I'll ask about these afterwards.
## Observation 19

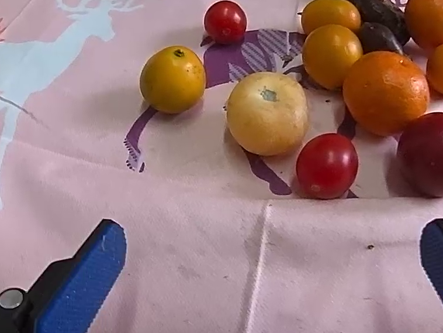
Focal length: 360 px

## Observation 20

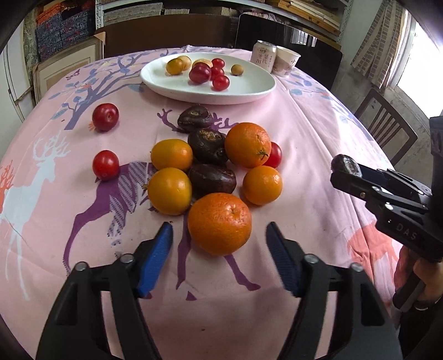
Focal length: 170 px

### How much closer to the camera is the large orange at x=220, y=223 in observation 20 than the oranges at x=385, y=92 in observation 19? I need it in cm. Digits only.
6.5

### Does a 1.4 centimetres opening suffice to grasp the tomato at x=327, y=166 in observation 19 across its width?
no

